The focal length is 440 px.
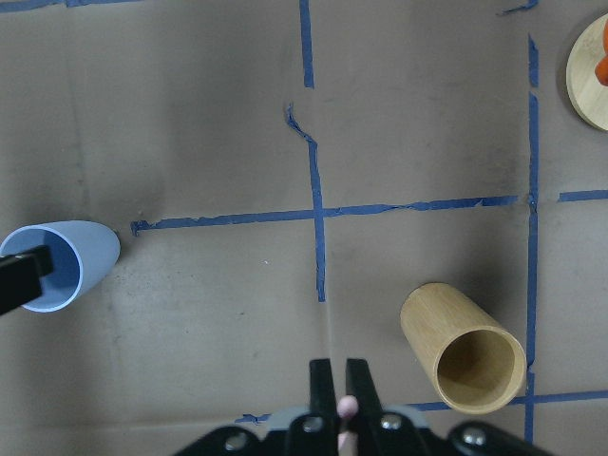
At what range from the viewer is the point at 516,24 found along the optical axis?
1.489 ft

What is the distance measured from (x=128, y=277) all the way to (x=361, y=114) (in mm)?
316

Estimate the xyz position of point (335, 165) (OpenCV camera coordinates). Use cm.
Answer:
(2.8, -6.4, 47.6)

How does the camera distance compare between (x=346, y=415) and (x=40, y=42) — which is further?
(x=40, y=42)

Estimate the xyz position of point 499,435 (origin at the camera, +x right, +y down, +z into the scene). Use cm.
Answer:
(4.6, 5.1, 10.6)

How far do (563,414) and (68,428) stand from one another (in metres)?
0.594

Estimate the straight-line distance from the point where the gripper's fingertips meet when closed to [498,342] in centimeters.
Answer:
30.9

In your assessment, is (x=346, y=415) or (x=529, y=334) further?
(x=529, y=334)

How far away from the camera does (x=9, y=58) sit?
0.459 metres

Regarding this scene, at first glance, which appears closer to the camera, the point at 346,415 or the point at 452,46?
the point at 346,415

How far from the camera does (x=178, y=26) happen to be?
0.454m

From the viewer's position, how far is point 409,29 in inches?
17.90

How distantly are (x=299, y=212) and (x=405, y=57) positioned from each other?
197mm

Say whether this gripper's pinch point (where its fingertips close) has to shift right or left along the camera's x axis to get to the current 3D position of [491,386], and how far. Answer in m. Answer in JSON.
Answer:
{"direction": "right", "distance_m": 0.157}

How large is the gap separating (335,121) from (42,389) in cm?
46.4

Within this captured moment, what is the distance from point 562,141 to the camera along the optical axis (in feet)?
1.549

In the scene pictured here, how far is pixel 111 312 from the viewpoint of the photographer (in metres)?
0.502

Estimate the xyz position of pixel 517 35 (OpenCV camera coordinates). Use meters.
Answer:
(0.216, -0.197, 0.455)

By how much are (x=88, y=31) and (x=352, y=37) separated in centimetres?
27.5

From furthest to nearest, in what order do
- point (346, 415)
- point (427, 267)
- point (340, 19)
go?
point (427, 267), point (340, 19), point (346, 415)

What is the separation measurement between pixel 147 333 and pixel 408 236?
31.8 centimetres

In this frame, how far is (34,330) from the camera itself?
0.506m

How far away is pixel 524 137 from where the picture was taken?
0.471 metres

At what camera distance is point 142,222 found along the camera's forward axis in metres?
0.486

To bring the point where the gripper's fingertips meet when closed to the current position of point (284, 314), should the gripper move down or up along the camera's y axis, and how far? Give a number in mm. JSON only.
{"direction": "down", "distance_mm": 43}

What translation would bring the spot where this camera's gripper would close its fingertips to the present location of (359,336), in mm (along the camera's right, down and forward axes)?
(47, 69, 347)

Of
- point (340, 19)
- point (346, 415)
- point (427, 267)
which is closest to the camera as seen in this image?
point (346, 415)
